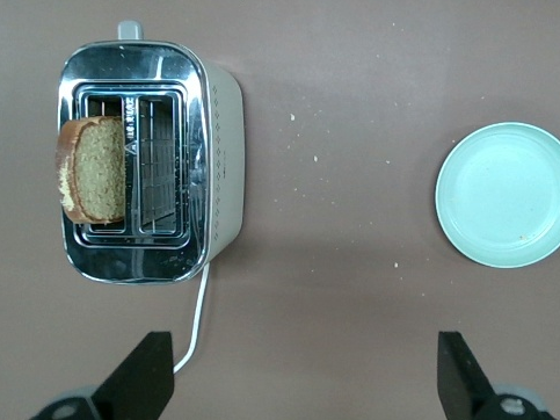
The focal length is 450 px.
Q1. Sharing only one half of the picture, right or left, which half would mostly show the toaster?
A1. left

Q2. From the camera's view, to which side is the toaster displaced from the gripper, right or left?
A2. left

